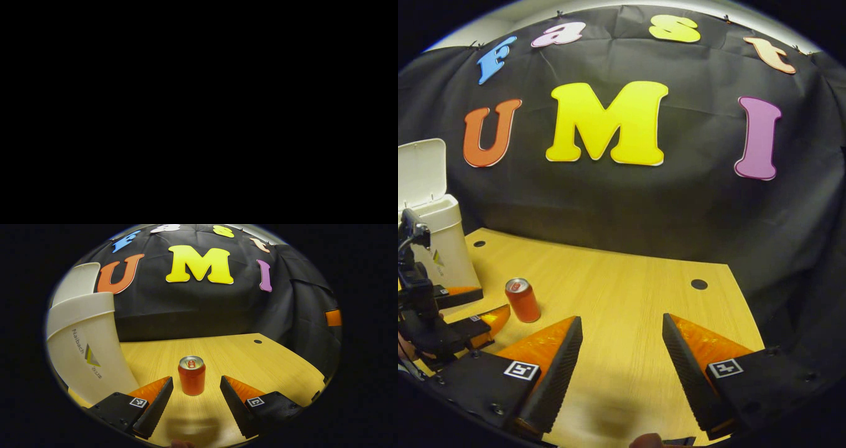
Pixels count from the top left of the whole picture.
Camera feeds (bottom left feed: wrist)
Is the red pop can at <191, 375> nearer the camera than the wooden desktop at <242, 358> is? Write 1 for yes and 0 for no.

1

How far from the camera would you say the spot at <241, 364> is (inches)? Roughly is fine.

The spot at <241, 364> sits about 13 in away.

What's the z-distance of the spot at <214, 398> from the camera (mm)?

Depth: 200 mm.

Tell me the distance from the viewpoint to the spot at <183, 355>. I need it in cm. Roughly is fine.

It's roughly 39 cm from the lens.

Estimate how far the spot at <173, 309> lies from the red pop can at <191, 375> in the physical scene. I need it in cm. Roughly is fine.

They're about 36 cm apart.

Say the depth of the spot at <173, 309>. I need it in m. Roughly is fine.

It's roughly 0.43 m from the lens.

